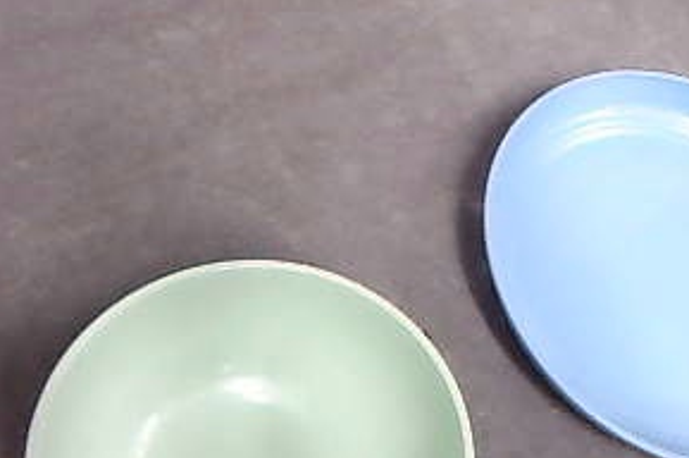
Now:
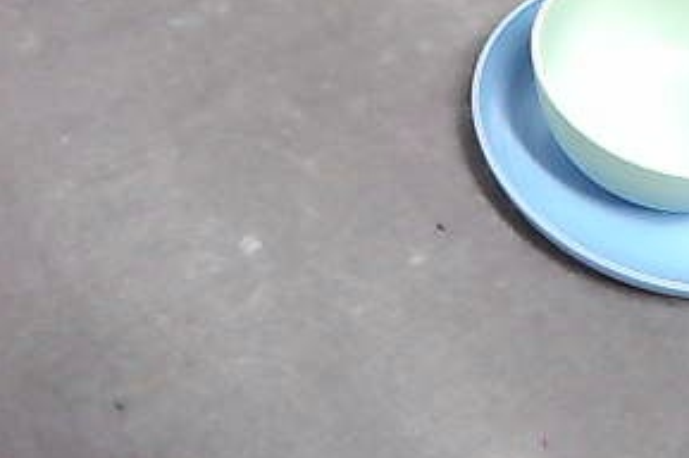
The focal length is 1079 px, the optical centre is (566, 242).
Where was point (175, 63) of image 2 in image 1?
[157, 86]
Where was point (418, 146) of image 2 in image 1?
[412, 235]
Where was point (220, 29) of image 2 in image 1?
[211, 52]
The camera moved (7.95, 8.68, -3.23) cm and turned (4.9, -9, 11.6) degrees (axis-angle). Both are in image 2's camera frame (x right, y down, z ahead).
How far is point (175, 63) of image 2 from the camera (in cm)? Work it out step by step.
In image 1: (157, 86)
Lens distortion: small
Corrected for the turn = (157, 86) rotated by (-4.9, 9, -11.6) degrees = (330, 248)
Parallax in y = 248 - 63 = 185 px
Pixels from centre = 248 - 242 = 6 px
Depth = (focal length * move down - pixels from centre * move ahead) / parallax = (1079 * 8.68 - 6 * (-3.23)) / 185 = (9365.72 - (-19.38)) / 185 = 9385.1 / 185 = 50.7 cm
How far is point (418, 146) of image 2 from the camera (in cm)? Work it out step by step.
In image 1: (412, 235)
Lens distortion: small
Corrected for the turn = (412, 235) rotated by (-4.9, 9, -11.6) degrees = (592, 341)
Parallax in y = 341 - 146 = 195 px
Pixels from centre = 341 - 242 = 99 px
Depth = (focal length * move down - pixels from centre * move ahead) / parallax = (1079 * 8.68 - 99 * (-3.23)) / 195 = (9365.72 - (-319.77)) / 195 = 9685.49 / 195 = 49.7 cm
